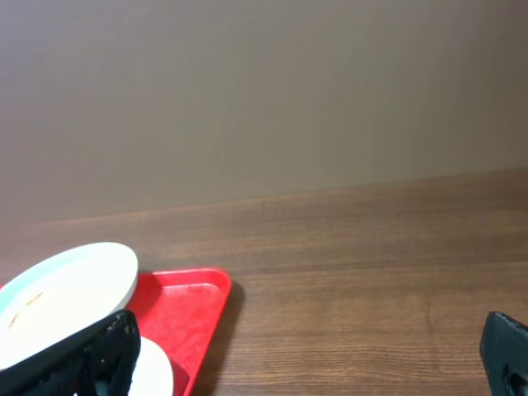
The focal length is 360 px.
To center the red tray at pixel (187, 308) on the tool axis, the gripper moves 5.5 in left and 8.1 in down.
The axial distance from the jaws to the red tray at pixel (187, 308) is 9.3 in.
